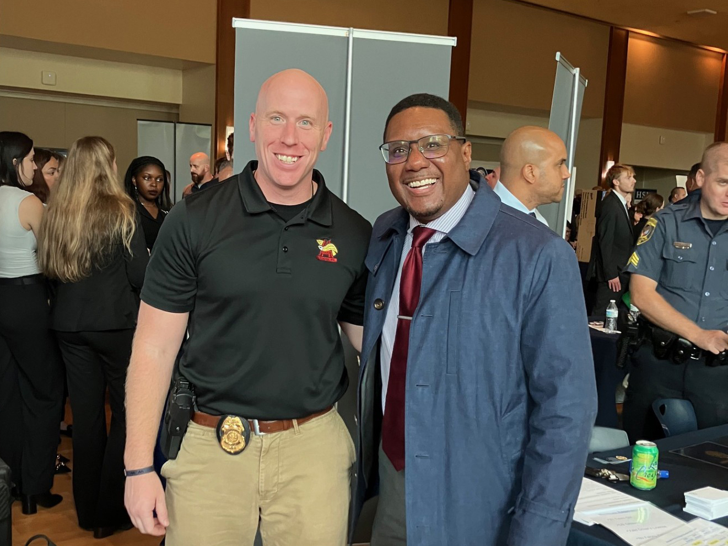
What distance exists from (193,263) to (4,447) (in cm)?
257

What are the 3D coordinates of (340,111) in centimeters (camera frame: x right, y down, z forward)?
(-11, -74, 325)

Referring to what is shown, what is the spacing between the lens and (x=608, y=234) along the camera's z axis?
21.7 ft

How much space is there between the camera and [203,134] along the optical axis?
8211 millimetres

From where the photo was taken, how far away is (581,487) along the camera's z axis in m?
1.85

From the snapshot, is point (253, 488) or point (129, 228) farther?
point (129, 228)

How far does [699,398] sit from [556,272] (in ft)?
5.82

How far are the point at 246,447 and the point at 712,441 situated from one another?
1.59 m

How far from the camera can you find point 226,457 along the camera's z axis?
5.28 feet

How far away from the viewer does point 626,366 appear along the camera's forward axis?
338cm

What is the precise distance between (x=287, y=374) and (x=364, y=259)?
0.34 meters

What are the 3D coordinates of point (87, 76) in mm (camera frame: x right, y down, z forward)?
(-3396, -2412, 8727)

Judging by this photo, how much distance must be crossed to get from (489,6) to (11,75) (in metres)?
6.68

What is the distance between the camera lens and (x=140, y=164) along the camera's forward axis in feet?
14.8

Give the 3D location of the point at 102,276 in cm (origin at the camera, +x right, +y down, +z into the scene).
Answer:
(-118, 1, 321)

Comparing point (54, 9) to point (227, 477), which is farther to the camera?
point (54, 9)

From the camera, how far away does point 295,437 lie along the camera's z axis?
5.39 feet

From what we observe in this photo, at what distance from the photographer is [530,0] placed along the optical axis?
1086 centimetres

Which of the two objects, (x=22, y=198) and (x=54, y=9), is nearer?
(x=22, y=198)

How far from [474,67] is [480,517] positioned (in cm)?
1010

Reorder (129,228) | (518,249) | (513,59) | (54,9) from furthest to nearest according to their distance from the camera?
(513,59), (54,9), (129,228), (518,249)

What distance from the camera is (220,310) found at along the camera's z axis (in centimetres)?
161

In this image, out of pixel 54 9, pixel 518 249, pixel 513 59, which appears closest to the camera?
pixel 518 249
